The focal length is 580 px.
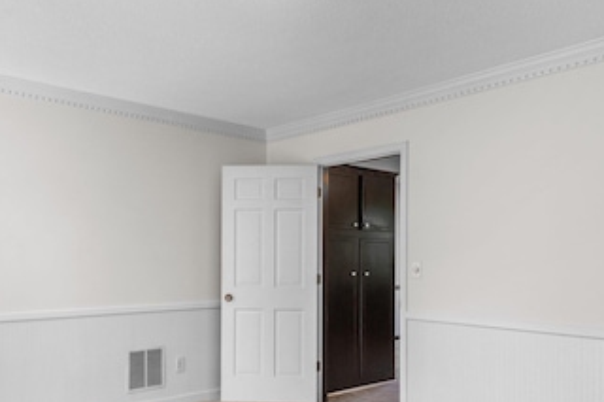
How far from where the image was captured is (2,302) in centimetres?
364

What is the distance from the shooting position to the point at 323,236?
5.05 metres

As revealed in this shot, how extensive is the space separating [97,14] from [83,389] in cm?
260

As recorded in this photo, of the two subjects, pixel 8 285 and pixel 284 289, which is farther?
pixel 284 289

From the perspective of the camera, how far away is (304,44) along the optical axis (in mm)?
3366

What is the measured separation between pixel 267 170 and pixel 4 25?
7.96 ft

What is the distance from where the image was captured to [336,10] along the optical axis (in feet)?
9.63

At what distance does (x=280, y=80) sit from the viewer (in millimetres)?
3993

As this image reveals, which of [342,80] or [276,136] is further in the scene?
[276,136]

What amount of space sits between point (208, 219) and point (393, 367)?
7.99 ft

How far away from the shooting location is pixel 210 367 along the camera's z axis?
483cm

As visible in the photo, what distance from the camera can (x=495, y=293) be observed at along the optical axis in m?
3.79

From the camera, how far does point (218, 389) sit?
190 inches

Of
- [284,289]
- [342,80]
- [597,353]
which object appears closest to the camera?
[597,353]

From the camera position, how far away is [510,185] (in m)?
3.79

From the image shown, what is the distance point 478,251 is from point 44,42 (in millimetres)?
2910

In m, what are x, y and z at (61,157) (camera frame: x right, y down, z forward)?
(-1.71, -0.31, 4.03)

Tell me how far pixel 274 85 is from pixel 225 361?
228cm

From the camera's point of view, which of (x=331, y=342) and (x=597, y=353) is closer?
(x=597, y=353)

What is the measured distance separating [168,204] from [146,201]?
0.72ft

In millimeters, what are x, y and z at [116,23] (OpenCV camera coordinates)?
(-959, -900, 2995)

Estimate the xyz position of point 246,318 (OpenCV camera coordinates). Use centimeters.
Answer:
(-48, 99, 482)

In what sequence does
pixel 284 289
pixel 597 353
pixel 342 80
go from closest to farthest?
pixel 597 353
pixel 342 80
pixel 284 289
